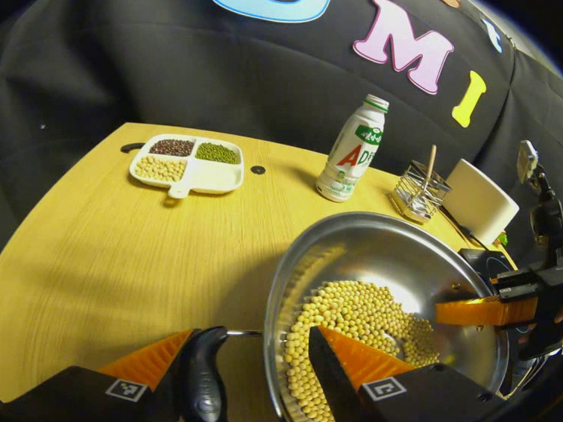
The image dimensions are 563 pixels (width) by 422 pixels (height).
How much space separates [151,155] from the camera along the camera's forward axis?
0.962 ft

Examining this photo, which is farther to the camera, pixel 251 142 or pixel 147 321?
pixel 251 142

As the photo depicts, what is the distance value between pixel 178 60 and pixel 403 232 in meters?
0.54

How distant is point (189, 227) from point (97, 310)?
0.14m

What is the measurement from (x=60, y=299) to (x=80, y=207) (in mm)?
125

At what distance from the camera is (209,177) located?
30.1 centimetres

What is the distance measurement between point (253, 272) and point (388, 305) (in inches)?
6.08

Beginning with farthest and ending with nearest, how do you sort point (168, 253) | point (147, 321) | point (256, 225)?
point (256, 225), point (168, 253), point (147, 321)

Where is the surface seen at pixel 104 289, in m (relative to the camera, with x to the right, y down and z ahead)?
(-0.139, 0.070, 0.141)

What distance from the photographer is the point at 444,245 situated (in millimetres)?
232

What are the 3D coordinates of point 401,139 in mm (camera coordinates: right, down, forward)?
(396, -266, 677)

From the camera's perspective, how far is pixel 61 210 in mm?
176

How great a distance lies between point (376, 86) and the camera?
552 millimetres

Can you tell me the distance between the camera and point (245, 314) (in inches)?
7.03

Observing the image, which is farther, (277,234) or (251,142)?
(251,142)

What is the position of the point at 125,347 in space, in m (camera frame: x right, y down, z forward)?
(-0.105, 0.108, 0.113)

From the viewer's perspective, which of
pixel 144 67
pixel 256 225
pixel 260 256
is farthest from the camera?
pixel 144 67

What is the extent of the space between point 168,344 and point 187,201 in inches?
7.82

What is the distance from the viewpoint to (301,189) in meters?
0.39

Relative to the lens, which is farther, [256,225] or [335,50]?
[335,50]

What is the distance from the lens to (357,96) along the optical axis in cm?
56.5

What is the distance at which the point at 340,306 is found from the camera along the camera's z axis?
0.21 metres

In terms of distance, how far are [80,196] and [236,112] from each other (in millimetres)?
418
